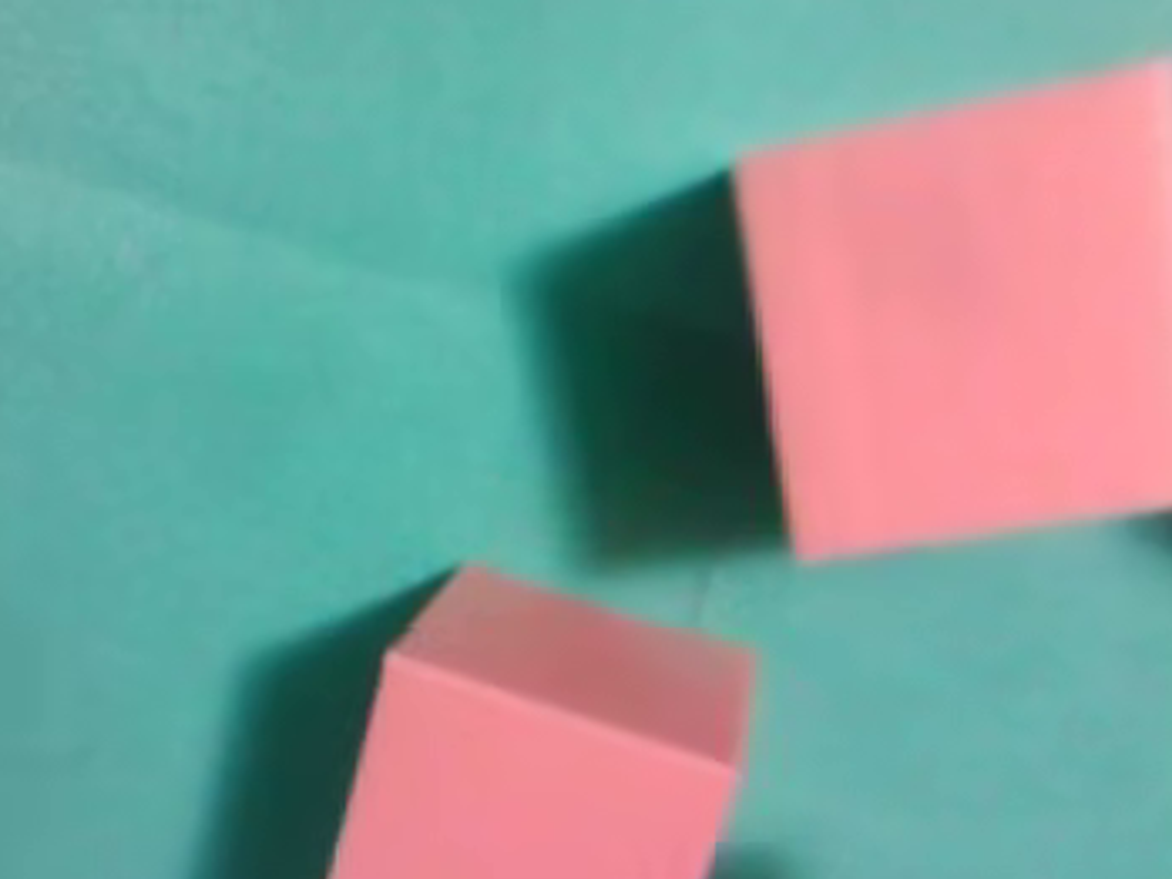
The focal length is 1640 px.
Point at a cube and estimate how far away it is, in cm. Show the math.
Position in the image: (555, 743)
Edge pixels: (364, 758), (708, 872)
Size in the image = √((708 − 364)² + (872 − 758)²) = 362 px
Actual size ≈ 2.9 cm
Depth = focal length × actual size / size in the image = 1640 × 2.9 / 362 = 13.1 cm
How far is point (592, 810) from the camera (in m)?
0.130
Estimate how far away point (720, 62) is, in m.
0.149
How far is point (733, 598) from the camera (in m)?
0.160
